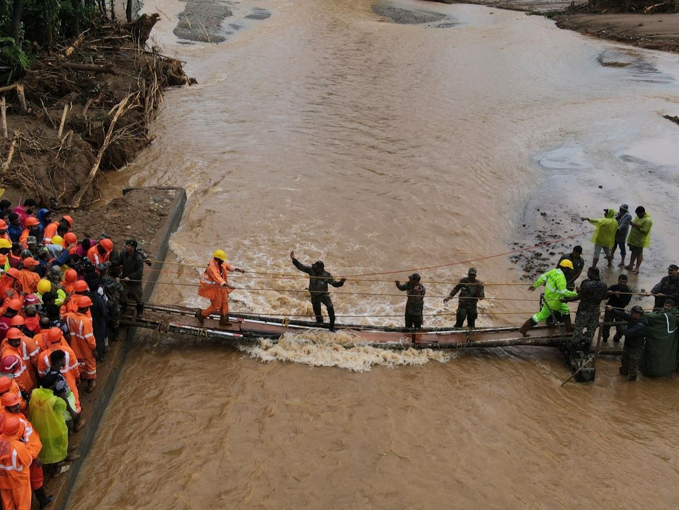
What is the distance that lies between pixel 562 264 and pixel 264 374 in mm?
5049

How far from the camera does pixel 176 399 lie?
9.12 metres

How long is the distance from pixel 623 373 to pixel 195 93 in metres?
21.0

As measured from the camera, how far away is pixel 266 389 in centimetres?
935

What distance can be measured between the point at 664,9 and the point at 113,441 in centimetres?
4663

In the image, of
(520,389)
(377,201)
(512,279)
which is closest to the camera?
(520,389)

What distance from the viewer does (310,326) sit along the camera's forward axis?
1037 cm

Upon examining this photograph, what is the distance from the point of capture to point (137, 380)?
9.49 m

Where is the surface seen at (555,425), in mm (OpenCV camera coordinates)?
(3085, 2427, 8943)

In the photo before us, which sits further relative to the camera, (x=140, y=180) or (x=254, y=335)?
(x=140, y=180)

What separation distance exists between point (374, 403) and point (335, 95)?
63.2 ft

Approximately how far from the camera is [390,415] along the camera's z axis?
29.3 ft

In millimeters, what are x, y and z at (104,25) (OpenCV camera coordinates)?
(-10485, -10223, 27756)

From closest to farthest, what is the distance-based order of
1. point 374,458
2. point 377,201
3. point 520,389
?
point 374,458 → point 520,389 → point 377,201

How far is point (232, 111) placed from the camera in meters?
23.6

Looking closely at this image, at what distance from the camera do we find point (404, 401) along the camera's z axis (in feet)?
30.3

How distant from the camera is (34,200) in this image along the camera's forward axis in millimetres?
12653

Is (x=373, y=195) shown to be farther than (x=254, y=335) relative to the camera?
Yes

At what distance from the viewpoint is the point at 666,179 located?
18442mm

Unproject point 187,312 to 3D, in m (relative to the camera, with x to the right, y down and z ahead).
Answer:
(-2.53, 0.95, 10.38)

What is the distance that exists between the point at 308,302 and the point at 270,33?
29.9 metres

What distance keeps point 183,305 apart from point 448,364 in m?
4.90

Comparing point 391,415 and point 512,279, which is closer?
point 391,415
